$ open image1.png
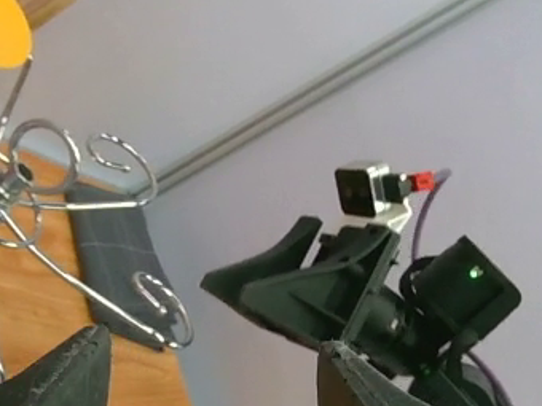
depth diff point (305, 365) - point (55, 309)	17.7 cm
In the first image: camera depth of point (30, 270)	77.0 cm
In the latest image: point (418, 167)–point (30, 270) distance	57.5 cm
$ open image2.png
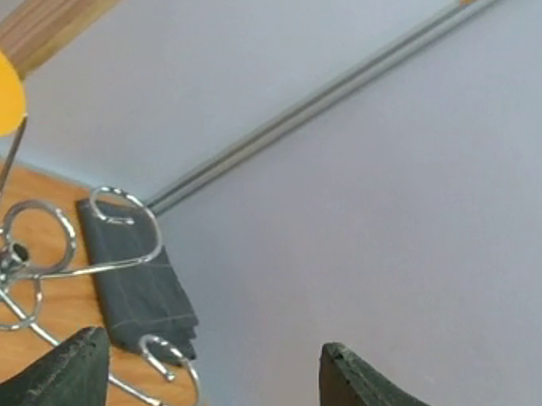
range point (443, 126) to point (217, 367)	51.6 cm
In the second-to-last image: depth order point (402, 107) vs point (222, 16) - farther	Point (402, 107)
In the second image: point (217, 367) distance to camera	101.7 cm
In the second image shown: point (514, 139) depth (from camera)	90.3 cm
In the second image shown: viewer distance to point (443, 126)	94.9 cm
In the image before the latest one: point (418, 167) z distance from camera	96.2 cm
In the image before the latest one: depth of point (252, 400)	96.7 cm
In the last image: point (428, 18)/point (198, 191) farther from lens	Point (198, 191)
